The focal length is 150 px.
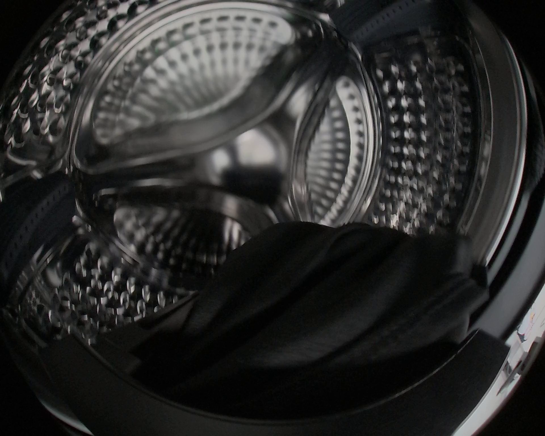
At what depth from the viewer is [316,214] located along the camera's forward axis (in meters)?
0.233

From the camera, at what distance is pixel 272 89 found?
0.405ft
